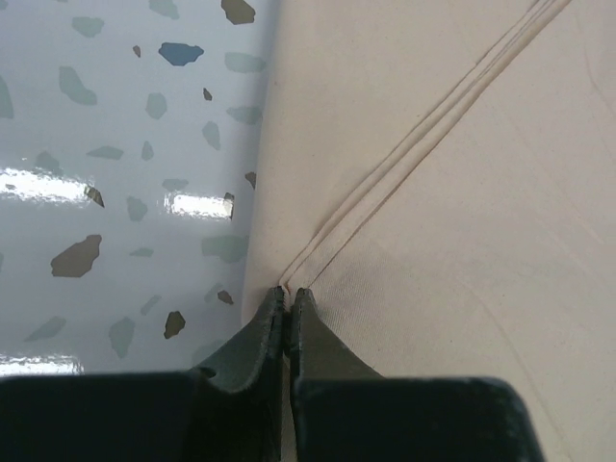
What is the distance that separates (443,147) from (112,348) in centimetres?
19.3

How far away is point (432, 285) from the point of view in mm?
203

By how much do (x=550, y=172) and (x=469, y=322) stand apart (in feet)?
0.356

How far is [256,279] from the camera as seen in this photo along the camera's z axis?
179 millimetres

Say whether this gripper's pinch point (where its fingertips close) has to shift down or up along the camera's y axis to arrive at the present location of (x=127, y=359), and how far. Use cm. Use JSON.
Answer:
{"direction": "down", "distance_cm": 3.0}

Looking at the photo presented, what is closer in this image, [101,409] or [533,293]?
[101,409]

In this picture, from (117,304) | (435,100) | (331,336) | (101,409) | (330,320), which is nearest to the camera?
(101,409)

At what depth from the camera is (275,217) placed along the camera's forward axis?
0.597 ft

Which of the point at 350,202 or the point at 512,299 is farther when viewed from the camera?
the point at 512,299

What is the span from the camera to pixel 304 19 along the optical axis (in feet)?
0.624

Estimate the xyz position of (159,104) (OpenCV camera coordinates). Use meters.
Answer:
(-0.071, -0.059, 0.170)

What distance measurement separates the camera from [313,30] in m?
0.192

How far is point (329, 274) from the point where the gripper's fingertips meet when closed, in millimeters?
42

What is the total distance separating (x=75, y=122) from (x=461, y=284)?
204 millimetres

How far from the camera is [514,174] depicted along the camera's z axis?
223mm

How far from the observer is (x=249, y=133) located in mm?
186

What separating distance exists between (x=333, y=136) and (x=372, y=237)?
5.5cm

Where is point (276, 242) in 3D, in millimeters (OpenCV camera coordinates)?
(-18, 4, 181)

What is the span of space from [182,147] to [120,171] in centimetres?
2.9

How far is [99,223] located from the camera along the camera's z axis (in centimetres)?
15.8

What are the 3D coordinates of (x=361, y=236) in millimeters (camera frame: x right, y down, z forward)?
(24, 1, 193)

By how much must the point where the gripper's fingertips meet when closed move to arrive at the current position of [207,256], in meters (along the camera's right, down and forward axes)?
(-0.042, -0.014, 0.027)

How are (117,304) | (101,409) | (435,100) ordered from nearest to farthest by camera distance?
1. (101,409)
2. (117,304)
3. (435,100)

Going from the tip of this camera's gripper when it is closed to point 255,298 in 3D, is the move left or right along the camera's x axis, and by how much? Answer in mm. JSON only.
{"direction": "left", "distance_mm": 20}

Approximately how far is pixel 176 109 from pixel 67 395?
0.535ft

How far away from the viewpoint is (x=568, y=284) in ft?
0.758
